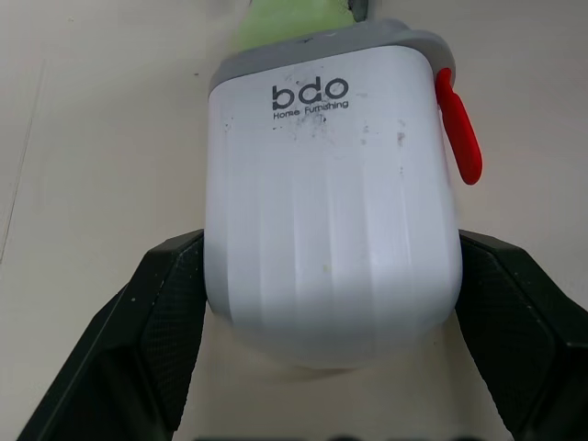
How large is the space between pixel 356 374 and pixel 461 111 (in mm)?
71

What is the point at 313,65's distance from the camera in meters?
0.085

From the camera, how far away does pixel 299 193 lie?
7.6cm

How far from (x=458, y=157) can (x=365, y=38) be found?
0.124ft

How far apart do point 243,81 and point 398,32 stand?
0.129 ft

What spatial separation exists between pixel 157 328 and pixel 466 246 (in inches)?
2.68

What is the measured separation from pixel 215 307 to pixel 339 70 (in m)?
0.060

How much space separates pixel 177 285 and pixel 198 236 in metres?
0.019

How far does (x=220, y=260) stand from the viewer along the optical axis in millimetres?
77

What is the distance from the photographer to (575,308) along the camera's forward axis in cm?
6.0

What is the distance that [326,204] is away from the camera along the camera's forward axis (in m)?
0.074

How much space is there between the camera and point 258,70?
0.294ft

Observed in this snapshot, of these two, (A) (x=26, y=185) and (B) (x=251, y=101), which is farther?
(A) (x=26, y=185)

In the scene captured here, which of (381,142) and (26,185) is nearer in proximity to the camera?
(381,142)

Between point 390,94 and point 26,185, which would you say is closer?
point 390,94

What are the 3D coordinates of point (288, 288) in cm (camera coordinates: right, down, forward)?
(-0.1, 1.3, 7.0)

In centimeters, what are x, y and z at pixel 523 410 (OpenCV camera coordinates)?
(4.1, 3.4, 6.4)

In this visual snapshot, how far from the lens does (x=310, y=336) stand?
0.070 m

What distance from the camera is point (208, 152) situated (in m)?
0.091

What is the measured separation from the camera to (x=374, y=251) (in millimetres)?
70

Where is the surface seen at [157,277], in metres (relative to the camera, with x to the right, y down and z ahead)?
(-0.027, 0.011, 0.070)
